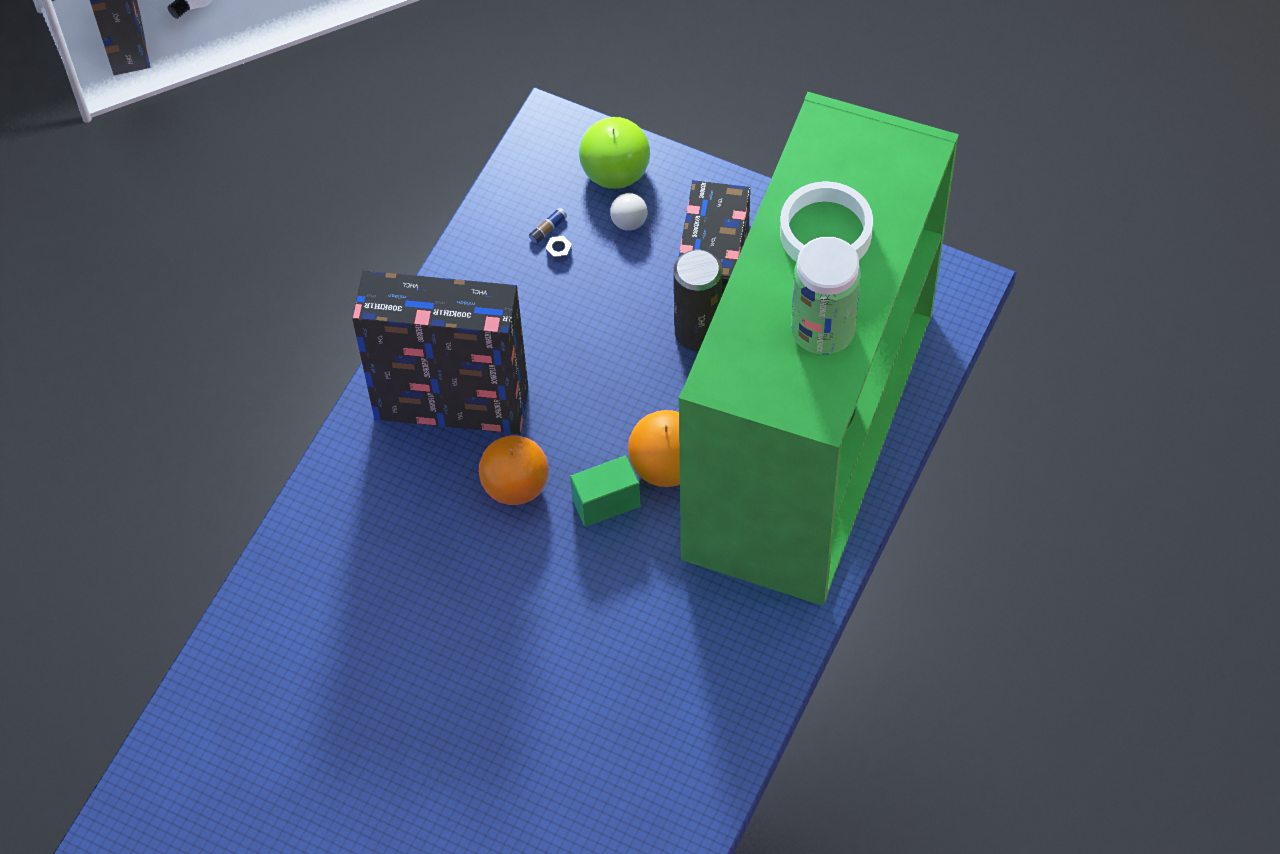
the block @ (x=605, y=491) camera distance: 2.76 m
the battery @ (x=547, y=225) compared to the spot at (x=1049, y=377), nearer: the battery @ (x=547, y=225)
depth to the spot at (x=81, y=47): 4.08 m
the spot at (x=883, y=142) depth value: 2.63 m
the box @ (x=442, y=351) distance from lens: 2.73 m
